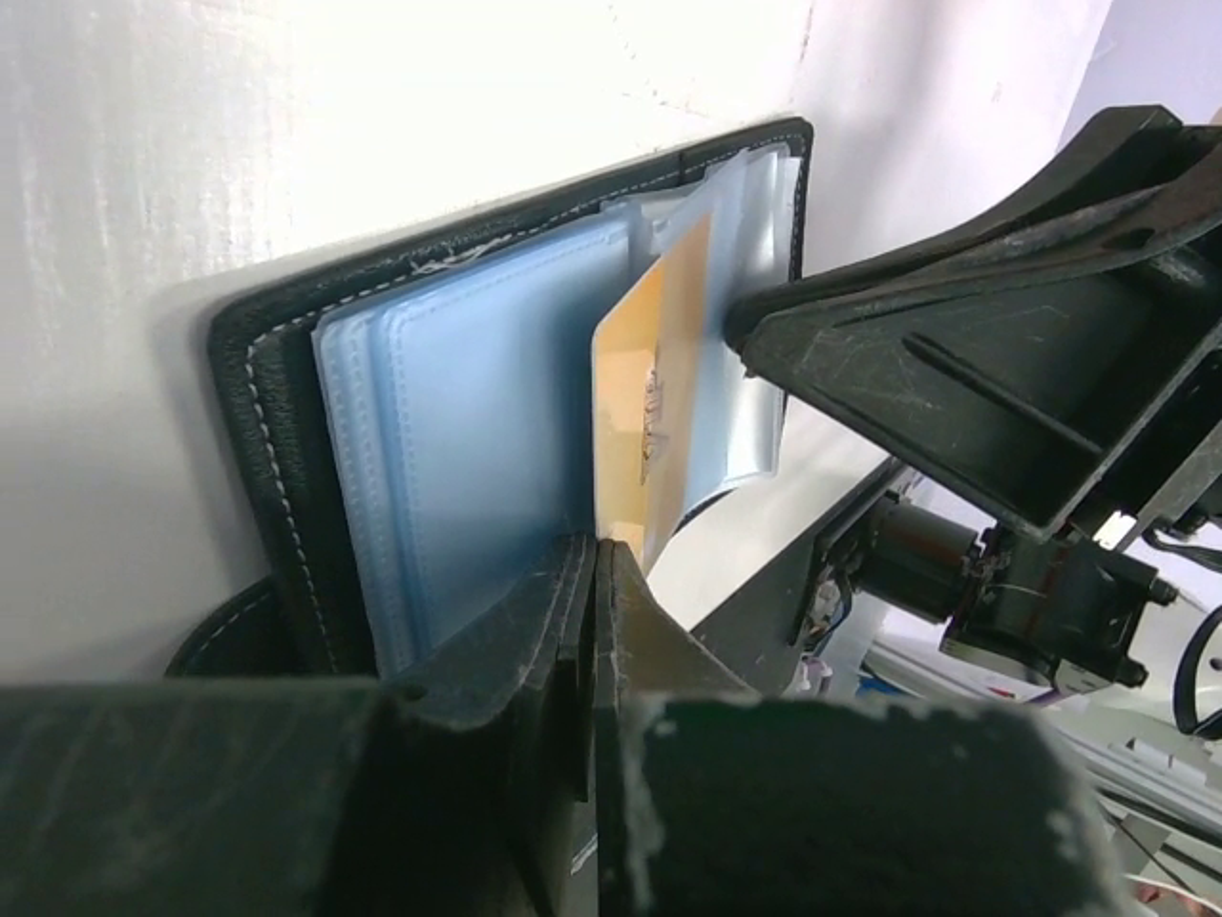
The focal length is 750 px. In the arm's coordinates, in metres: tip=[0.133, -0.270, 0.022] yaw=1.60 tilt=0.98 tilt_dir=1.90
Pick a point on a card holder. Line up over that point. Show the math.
Card holder: pixel (260, 348)
Going straight down, the gripper lands at: (536, 516)
Error right in the image ≈ -0.048 m
Error up in the image ≈ 0.061 m
Image right, in the arm's axes = (cos(yaw), sin(yaw)) = (cos(1.60), sin(1.60)) = (-0.029, 1.000)
Image up, in the arm's axes = (-sin(yaw), cos(yaw)) = (-1.000, -0.029)
Move = error right * image right + error up * image up = -0.048 * (-0.029, 1.000) + 0.061 * (-1.000, -0.029) = (-0.060, -0.050) m
Target = tip + move = (0.133, -0.270) + (-0.060, -0.050) = (0.073, -0.320) m
Length of the move = sqrt((-0.060)^2 + (-0.050)^2) = 0.078 m
Lined up before moving (within 0.02 m)? 0.078 >= 0.02, so no
